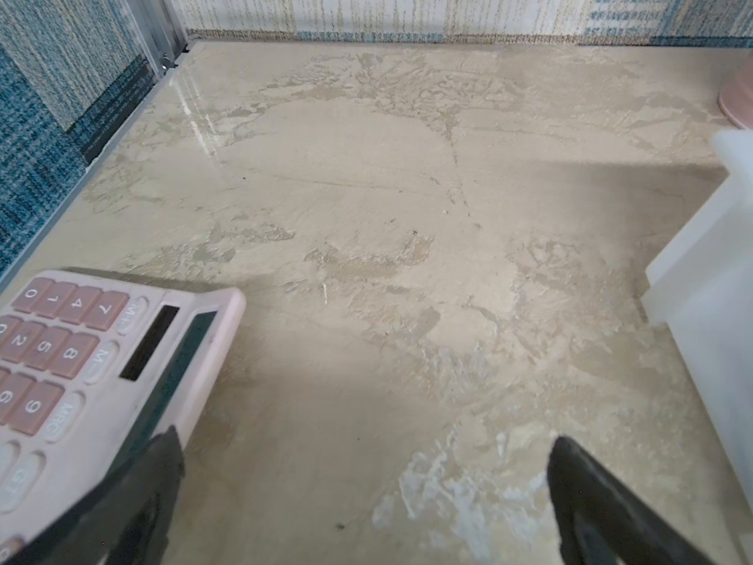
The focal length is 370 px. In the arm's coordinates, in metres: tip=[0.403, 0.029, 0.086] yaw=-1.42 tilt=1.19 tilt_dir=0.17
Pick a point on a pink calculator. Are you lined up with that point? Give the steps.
Pink calculator: at (40, 383)
Spot straight below the gripper: (368, 508)
Offset right in the image ≈ -0.137 m
Offset up in the image ≈ 0.041 m
Image right, in the arm's axes = (cos(yaw), sin(yaw)) = (cos(-1.42), sin(-1.42)) = (0.150, -0.989)
Image up, in the arm's axes = (-sin(yaw), cos(yaw)) = (0.989, 0.150)
Move = offset right × image right + offset up × image up = -0.137 × (0.150, -0.989) + 0.041 × (0.989, 0.150) = (0.020, 0.142) m
New position = tip + move = (0.403, 0.029) + (0.020, 0.142) = (0.423, 0.171) m
Distance to move = √(0.020² + 0.142²) = 0.143 m
Lined up (within 0.02 m)? 0.143 ≥ 0.02, so no
